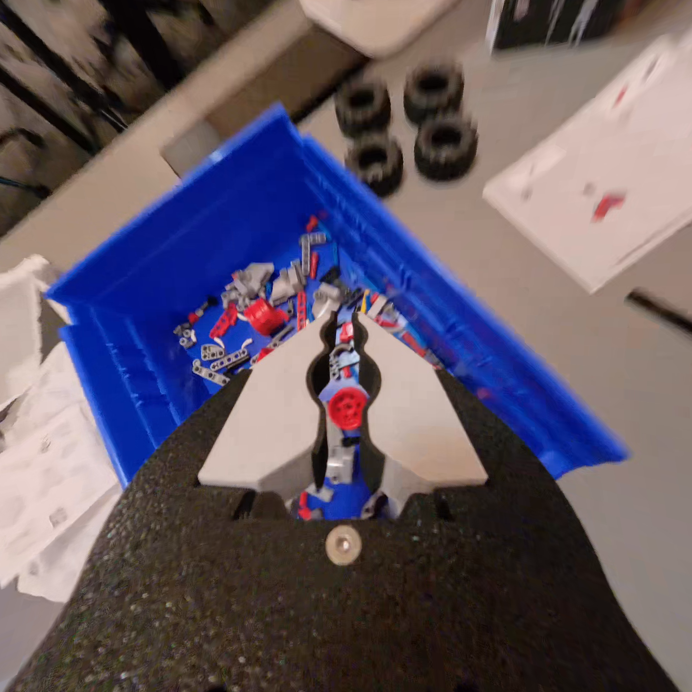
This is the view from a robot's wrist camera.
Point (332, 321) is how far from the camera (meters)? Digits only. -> 0.126
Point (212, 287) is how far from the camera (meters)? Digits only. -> 0.281
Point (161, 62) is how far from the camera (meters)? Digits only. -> 0.509
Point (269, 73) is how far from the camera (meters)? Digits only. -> 0.349
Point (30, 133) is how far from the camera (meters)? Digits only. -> 1.518
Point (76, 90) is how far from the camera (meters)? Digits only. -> 1.137
